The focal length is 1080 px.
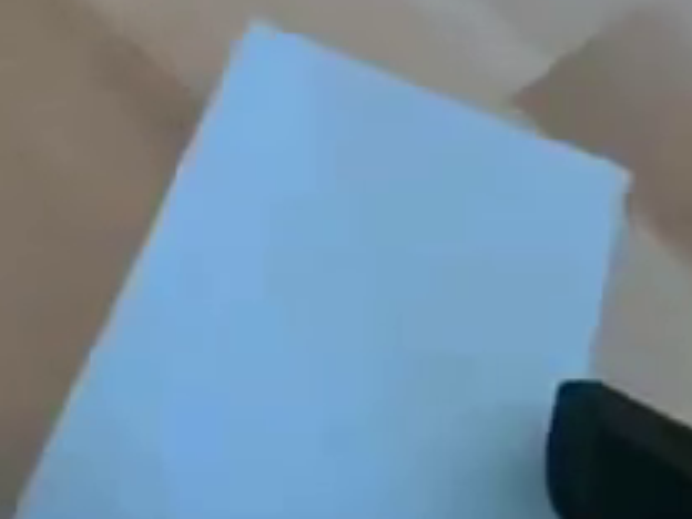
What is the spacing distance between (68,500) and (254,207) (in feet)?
0.127

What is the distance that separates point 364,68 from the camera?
0.134m

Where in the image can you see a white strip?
(307,464)

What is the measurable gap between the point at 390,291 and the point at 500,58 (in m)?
0.045

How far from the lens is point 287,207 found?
0.123 metres

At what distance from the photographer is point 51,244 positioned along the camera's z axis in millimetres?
118

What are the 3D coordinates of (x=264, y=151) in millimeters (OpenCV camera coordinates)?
(-10, -13, 125)

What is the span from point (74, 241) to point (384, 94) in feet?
0.137

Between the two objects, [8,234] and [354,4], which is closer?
[8,234]

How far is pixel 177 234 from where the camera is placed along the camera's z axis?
11.7 centimetres

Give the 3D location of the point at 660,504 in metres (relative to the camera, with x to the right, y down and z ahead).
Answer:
(0.025, 0.020, 0.092)

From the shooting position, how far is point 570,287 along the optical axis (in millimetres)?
129

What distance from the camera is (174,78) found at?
133 mm

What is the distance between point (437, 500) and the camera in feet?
0.370

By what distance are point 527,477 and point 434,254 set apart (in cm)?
2.6

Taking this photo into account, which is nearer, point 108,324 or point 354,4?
point 108,324

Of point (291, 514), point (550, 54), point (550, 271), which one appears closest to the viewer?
point (291, 514)

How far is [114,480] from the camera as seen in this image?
4.09 inches
